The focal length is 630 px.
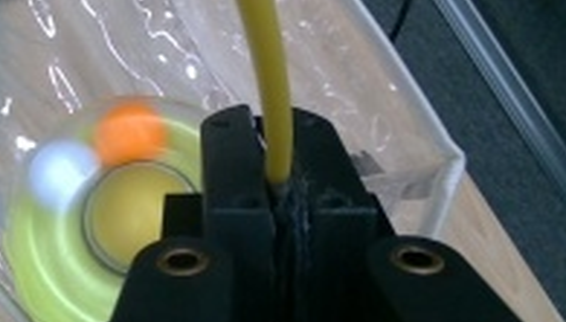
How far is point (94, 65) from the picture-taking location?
1.383ft

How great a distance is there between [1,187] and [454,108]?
1.109 meters

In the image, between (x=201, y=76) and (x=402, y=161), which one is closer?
(x=201, y=76)

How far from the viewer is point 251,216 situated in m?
0.082

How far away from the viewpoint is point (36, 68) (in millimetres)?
406

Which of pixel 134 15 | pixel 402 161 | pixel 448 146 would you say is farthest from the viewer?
pixel 402 161

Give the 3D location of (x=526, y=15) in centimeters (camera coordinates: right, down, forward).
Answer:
(53.5, -32.4, 144.3)

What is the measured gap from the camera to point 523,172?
1.399 meters

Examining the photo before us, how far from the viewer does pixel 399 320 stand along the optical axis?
0.217ft

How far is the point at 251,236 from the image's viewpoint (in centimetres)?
8.2

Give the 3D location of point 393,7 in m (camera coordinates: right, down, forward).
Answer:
(0.225, -0.320, 1.321)

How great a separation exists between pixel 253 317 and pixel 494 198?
1.355 m

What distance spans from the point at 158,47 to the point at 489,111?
1.079m

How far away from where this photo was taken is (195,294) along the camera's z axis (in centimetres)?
6.7

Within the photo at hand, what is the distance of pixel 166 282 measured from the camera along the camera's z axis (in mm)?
69

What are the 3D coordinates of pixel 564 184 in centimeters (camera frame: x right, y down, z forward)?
(59.0, 4.5, 141.7)

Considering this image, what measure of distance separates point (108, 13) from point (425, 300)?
15.89 inches

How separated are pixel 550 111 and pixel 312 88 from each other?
1.099 meters

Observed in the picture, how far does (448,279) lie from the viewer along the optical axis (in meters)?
0.072

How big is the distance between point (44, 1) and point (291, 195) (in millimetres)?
381

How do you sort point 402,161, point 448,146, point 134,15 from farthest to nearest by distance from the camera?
1. point 402,161
2. point 134,15
3. point 448,146

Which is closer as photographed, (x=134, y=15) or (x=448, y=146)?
(x=448, y=146)

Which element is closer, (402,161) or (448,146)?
(448,146)
